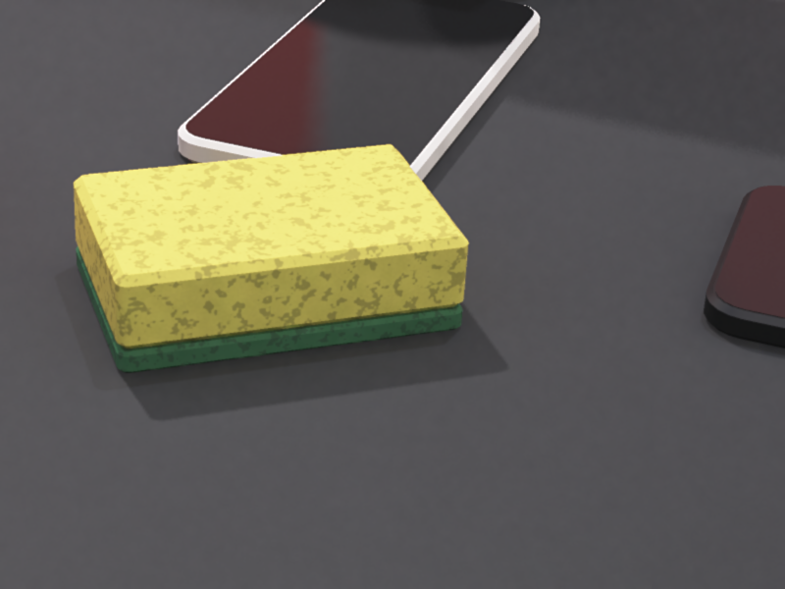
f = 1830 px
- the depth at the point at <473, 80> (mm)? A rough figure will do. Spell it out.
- Five hundred sixty millimetres
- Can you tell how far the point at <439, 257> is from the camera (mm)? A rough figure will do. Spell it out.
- Four hundred thirty-four millimetres
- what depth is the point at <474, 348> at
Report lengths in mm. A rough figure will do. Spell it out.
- Four hundred forty millimetres
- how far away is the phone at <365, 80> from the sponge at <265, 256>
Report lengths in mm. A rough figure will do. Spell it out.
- One hundred forty-seven millimetres
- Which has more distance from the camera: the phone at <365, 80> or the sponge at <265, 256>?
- The phone
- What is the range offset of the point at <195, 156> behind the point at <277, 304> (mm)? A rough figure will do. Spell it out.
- Ninety millimetres
